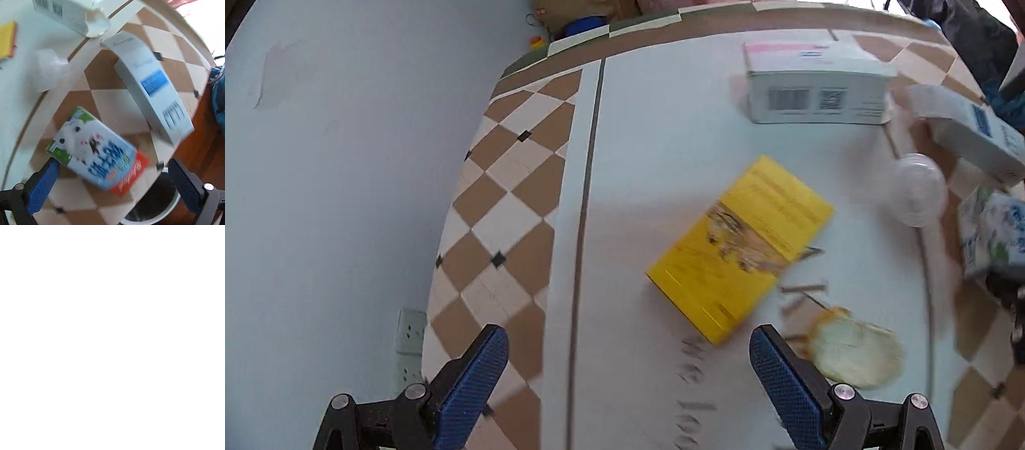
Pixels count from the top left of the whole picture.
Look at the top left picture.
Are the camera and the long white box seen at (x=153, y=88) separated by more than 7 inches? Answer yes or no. No.
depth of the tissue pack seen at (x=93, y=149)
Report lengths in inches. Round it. 4
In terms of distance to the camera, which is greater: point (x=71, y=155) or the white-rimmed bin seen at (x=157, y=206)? white-rimmed bin seen at (x=157, y=206)
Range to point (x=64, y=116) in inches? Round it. 5
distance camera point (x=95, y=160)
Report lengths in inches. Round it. 4
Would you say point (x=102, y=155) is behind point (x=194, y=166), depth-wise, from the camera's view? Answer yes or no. No.
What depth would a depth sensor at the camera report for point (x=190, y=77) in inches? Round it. 7
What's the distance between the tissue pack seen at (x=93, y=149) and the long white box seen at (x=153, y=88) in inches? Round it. 3
